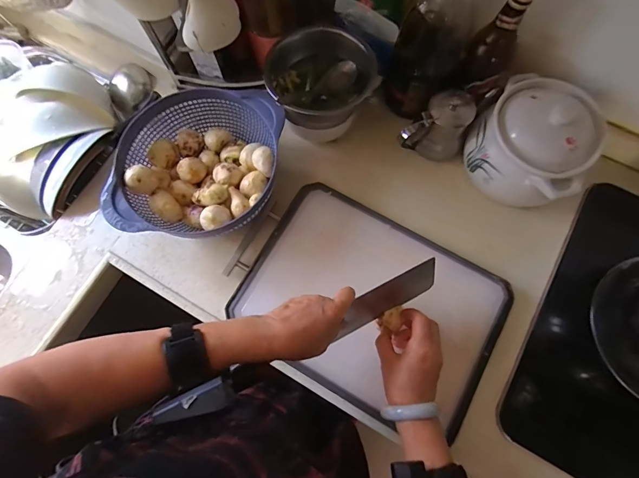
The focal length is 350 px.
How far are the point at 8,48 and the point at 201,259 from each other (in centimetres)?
55.0

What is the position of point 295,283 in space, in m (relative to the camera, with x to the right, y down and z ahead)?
(-0.037, 0.070, 0.560)

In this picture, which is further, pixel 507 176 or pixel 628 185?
pixel 628 185

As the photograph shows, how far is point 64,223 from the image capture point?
0.610 meters

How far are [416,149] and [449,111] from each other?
9.2 cm

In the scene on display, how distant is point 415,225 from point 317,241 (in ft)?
0.563

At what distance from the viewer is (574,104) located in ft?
1.594

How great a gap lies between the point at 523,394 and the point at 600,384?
0.284 meters

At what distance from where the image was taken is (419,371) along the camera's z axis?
0.415 metres

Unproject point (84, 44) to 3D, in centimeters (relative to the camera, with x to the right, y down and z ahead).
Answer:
(-47.2, -39.2, 71.0)

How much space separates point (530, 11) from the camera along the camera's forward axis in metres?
0.483

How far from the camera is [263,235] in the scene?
58.2 cm

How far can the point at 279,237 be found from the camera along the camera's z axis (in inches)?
22.46

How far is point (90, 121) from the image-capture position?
0.620 m

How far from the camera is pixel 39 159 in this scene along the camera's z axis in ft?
1.887

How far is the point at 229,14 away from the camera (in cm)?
44.6

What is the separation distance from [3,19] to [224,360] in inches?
33.75

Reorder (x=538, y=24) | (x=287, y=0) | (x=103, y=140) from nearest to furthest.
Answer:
(x=538, y=24), (x=287, y=0), (x=103, y=140)

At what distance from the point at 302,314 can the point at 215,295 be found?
0.227 m

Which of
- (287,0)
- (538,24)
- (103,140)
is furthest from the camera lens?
(103,140)

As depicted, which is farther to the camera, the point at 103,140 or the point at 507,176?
the point at 103,140

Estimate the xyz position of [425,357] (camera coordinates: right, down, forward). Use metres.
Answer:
(0.126, 0.141, 0.418)

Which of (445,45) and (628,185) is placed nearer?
(445,45)
